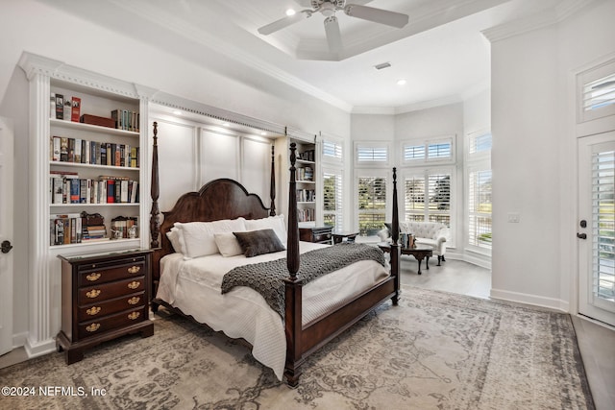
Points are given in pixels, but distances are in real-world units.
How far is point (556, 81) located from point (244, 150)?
13.6ft

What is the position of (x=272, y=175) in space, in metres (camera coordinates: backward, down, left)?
(-4.83, -0.49, 0.58)

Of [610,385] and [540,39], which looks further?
[540,39]

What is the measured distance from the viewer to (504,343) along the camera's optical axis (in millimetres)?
2674

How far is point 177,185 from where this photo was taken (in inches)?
147

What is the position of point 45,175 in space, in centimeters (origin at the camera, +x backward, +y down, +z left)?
(-249, -25, 223)

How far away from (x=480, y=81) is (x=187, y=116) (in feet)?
17.1

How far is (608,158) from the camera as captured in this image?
119 inches

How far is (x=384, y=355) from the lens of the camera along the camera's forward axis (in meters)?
2.47

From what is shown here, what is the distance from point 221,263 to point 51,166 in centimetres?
178

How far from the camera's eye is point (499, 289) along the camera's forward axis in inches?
153

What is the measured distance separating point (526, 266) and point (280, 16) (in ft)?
14.4

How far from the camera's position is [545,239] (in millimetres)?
3578

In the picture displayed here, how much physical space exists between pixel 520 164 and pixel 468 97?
2.91 meters

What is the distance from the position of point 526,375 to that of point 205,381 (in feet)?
7.75

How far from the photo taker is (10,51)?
2.49 m

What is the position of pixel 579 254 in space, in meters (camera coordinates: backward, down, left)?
(-3.31, 0.57, -3.08)

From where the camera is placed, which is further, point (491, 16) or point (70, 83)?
point (491, 16)

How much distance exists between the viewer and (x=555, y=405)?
186cm

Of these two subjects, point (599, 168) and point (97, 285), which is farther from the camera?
point (599, 168)

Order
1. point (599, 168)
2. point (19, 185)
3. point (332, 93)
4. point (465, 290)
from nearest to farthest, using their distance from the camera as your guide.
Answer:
point (19, 185) → point (599, 168) → point (465, 290) → point (332, 93)

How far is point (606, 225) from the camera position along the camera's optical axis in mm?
3033

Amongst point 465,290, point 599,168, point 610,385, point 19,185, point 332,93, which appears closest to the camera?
point 610,385
